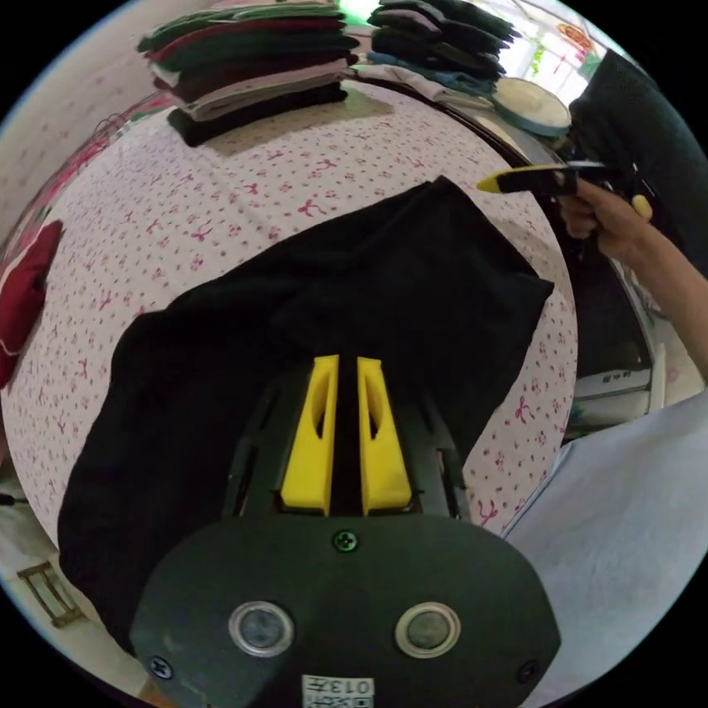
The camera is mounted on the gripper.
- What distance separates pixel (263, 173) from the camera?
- roughly 27.9 centimetres
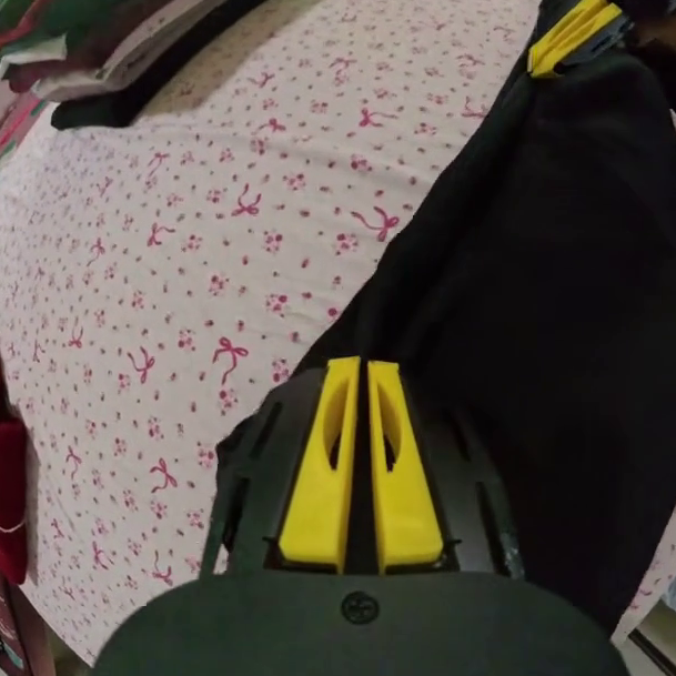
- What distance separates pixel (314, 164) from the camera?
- roughly 26.4 centimetres
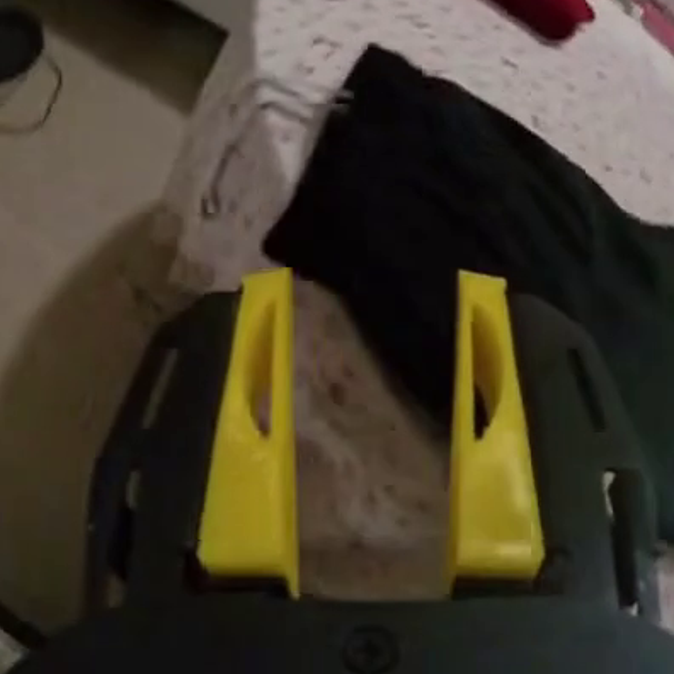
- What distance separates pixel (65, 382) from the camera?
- roughly 89.5 centimetres
